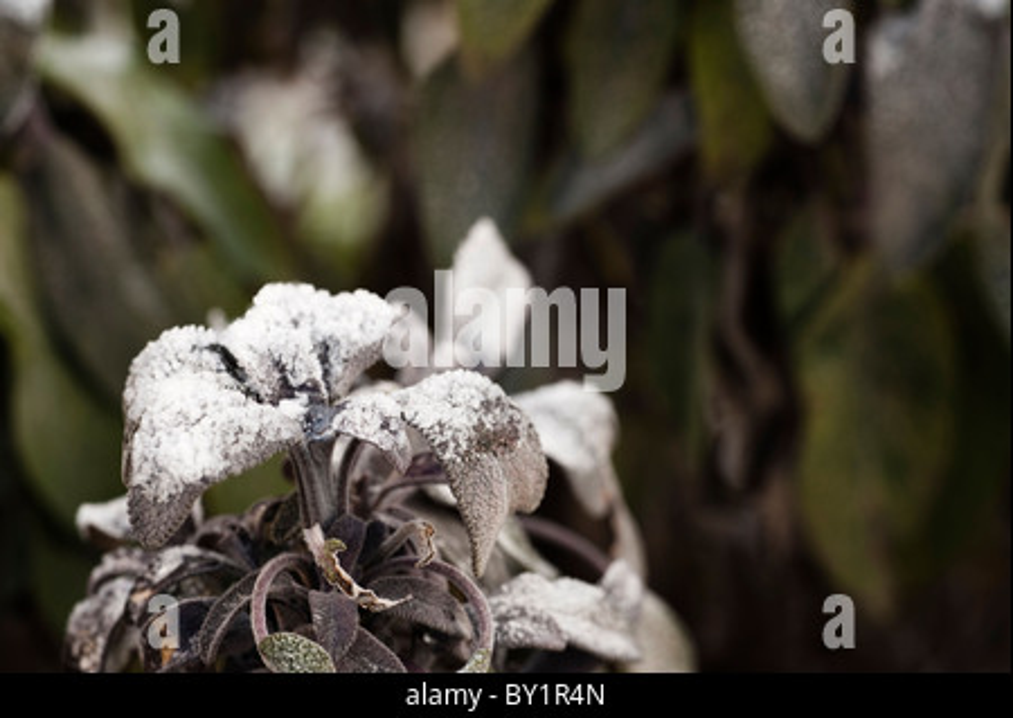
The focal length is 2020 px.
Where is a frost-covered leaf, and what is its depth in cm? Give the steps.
Position in the image: (478, 451)
Edge pixels: (444, 374), (507, 516)
Span in the image = √((507 - 444)² + (516 - 374)²) = 155 px
Physical span ≈ 2.7 cm
Depth = focal length · physical span / span in the image = 2020 · 2.7 / 155 = 35.2 cm
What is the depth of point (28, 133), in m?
0.619
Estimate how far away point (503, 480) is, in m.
0.346
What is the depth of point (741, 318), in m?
0.659
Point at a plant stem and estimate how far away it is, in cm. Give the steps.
Position in the image: (566, 543)
Edge pixels: (518, 516), (608, 566)
Span in the image = √((608 - 518)² + (566 - 516)²) = 103 px
Physical span ≈ 2.3 cm
Depth = focal length · physical span / span in the image = 2020 · 2.3 / 103 = 45.1 cm
